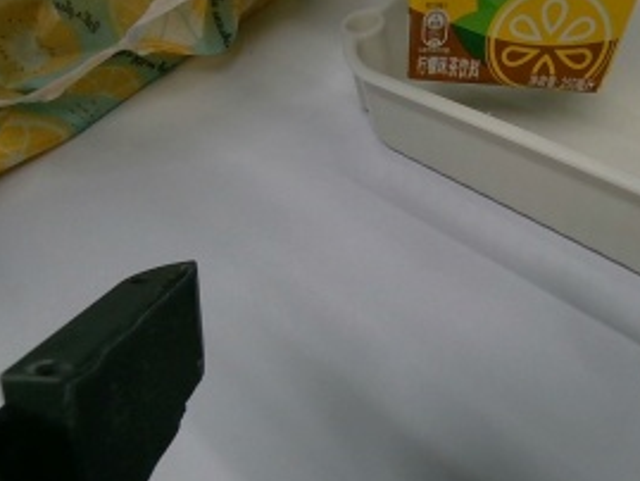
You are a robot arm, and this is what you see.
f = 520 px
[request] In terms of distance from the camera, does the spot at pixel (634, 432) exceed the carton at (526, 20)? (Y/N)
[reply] N.
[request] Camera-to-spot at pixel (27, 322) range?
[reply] 19.7 cm.
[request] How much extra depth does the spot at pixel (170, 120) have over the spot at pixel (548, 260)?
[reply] 8.8 cm.
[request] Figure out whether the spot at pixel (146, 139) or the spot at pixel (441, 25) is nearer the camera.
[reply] The spot at pixel (441, 25).
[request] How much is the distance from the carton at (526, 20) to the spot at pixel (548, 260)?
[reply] 7.3 cm.
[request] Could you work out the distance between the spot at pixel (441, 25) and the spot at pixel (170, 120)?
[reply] 13.7 cm.
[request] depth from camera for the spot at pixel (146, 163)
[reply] 23.2 cm.
